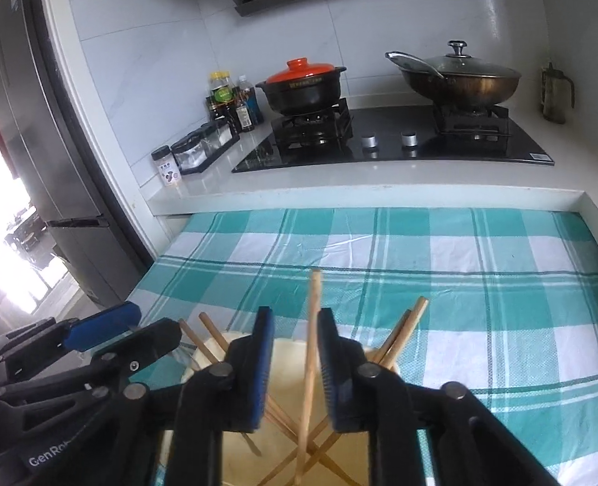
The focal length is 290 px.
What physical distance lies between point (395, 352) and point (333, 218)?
370 millimetres

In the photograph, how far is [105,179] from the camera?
1.990 feet

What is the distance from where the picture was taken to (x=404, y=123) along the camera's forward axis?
687 millimetres

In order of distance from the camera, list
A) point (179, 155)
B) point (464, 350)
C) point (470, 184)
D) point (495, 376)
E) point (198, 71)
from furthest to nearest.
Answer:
1. point (198, 71)
2. point (179, 155)
3. point (470, 184)
4. point (464, 350)
5. point (495, 376)

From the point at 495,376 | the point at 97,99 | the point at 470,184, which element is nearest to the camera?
the point at 495,376

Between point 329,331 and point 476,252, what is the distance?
376 mm

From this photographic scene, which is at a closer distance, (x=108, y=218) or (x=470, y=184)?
(x=470, y=184)

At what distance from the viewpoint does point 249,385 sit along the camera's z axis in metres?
0.073

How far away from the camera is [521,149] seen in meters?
0.463

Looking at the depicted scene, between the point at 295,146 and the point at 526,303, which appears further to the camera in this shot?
the point at 295,146

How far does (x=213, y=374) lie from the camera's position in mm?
74

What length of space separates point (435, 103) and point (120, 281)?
1302 millimetres

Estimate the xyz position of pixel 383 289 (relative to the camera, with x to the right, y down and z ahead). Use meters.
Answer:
(0.116, 0.064, 0.376)

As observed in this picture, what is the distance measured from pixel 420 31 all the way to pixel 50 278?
12.504ft

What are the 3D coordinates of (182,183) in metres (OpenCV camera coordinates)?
(-0.325, -0.164, 0.734)

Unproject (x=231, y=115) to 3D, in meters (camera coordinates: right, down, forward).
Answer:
(-0.243, -0.462, 0.935)

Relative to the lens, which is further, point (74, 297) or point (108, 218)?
point (74, 297)

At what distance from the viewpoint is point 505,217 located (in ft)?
1.311

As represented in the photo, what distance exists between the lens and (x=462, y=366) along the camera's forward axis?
25.9 centimetres

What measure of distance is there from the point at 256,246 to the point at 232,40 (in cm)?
87.6

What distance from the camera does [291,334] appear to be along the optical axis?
14.04 inches

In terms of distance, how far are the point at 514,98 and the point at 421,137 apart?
536mm

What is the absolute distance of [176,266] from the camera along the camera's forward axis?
0.535 m
